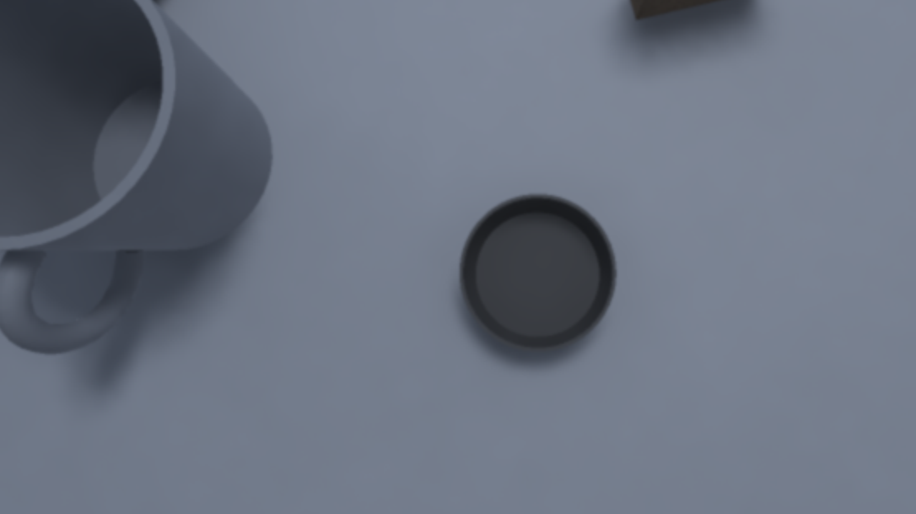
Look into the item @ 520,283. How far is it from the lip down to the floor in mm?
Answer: 19 mm
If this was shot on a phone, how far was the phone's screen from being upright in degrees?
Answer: 82 degrees
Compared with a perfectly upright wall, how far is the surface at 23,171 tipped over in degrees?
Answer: 5 degrees
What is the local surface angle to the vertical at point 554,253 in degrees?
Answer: 90 degrees
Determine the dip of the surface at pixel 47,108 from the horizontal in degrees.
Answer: 85 degrees
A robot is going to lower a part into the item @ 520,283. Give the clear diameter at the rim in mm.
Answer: 58 mm
